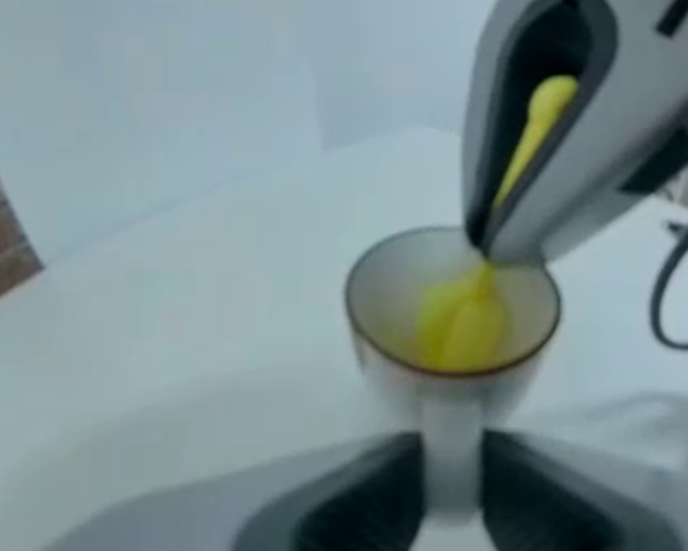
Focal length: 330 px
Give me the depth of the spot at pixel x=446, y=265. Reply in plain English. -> Approximately 14.0 cm.
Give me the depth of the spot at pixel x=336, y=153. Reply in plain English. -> Approximately 52.5 cm.
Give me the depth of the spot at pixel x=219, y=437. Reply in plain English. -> Approximately 18.0 cm.
